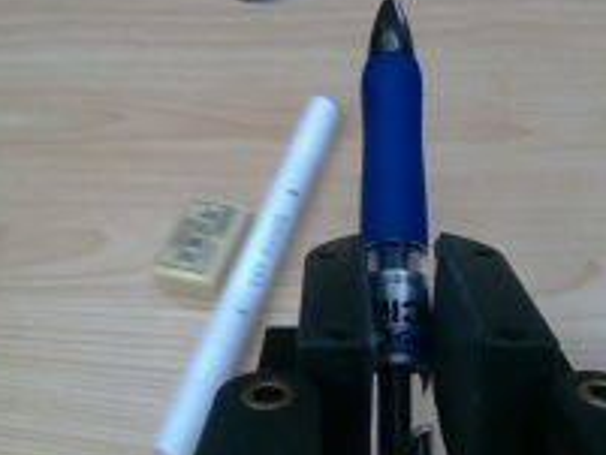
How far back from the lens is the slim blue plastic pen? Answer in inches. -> 4.8 inches
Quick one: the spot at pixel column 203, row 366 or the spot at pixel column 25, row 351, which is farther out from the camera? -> the spot at pixel column 25, row 351
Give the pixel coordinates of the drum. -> I can't tell, because I don't see any drum.
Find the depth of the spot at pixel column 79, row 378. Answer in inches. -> 8.0 inches
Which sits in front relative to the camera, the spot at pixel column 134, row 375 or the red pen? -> This image doesn't seem to have a red pen in it.
